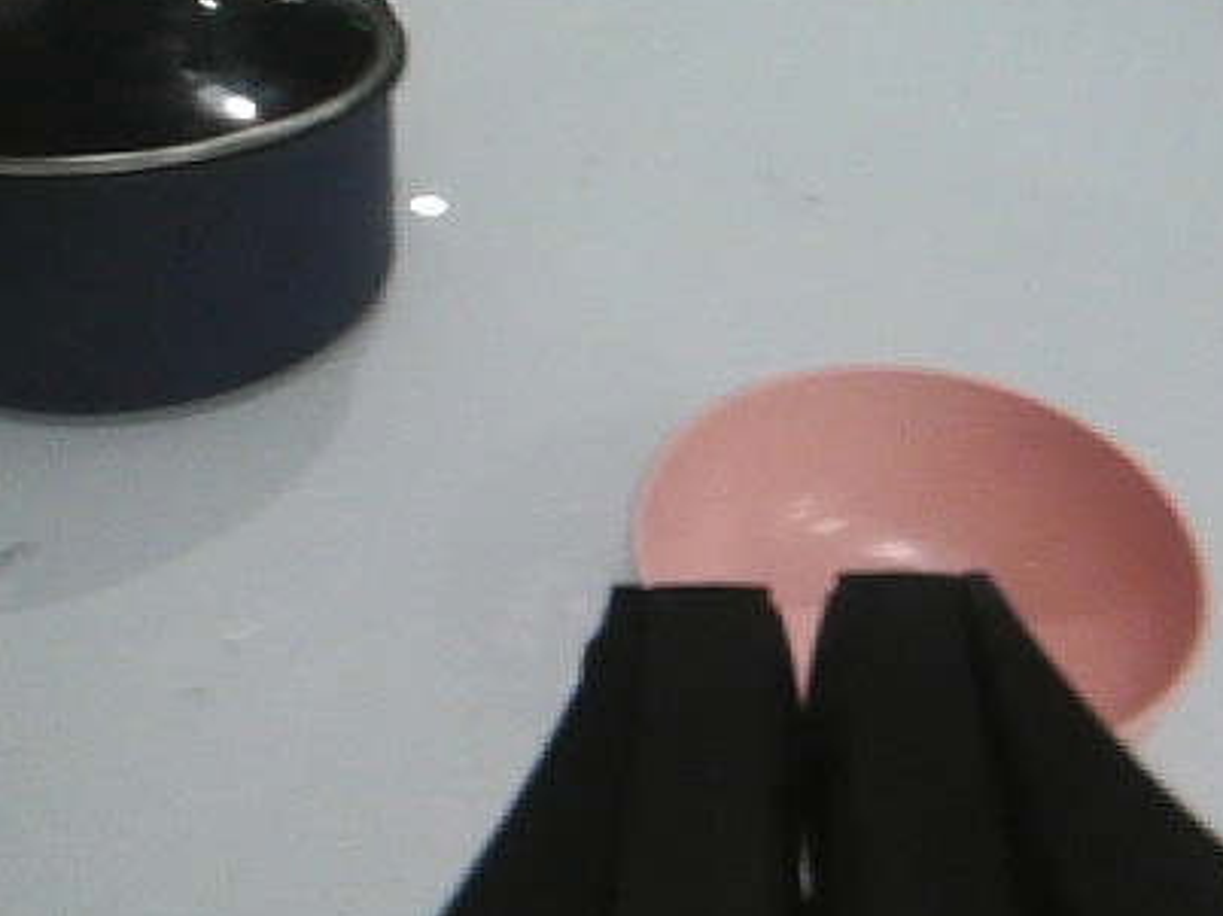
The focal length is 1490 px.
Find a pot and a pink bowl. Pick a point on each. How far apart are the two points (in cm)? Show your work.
Pot: pixel (141, 244), depth ≈ 41.0 cm
Pink bowl: pixel (975, 509), depth ≈ 40.9 cm
Difference across the image ≈ 23.8 cm
Depth difference = 41.0 - 40.9 = 0.1 cm
Distance = sqrt(difference across the image^2 + depth difference^2) = sqrt(23.8^2 + 0.1^2) = 23.8 cm
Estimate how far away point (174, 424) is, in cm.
44.7
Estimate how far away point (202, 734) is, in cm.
35.6
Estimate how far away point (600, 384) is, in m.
0.483
